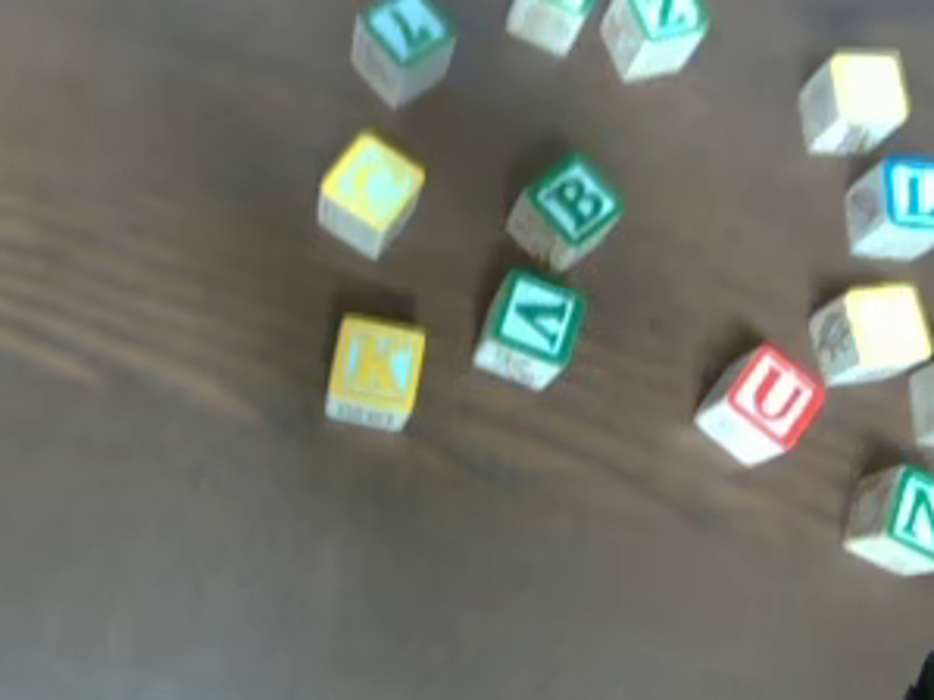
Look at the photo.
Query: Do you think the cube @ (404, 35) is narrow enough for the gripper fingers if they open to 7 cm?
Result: Yes.
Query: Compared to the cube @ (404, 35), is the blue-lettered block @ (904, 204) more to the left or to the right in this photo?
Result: Right.
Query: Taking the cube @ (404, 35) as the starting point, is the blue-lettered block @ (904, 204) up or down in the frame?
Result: Down.
